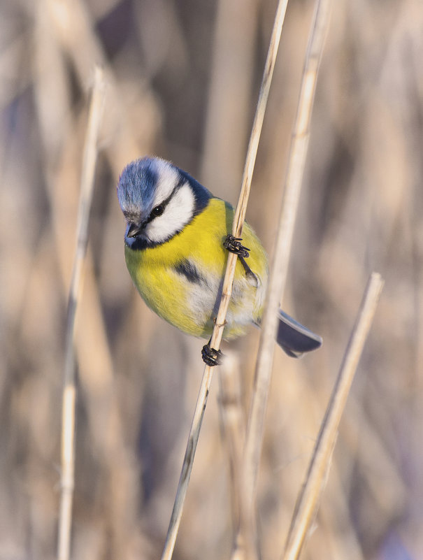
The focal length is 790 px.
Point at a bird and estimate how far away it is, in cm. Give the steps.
Location: (195, 257)
Opposite edges: (122, 170), (293, 356)
Apparent size = sqrt((293 - 122)^2 + (356 - 170)^2) = 253 px
Physical size ≈ 9.0 cm
Distance from the camera = focal length * physical size / apparent size = 790 * 9.0 / 253 = 28.1 cm
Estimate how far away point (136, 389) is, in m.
0.382
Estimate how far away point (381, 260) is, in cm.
37.6
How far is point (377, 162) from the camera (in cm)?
36.2
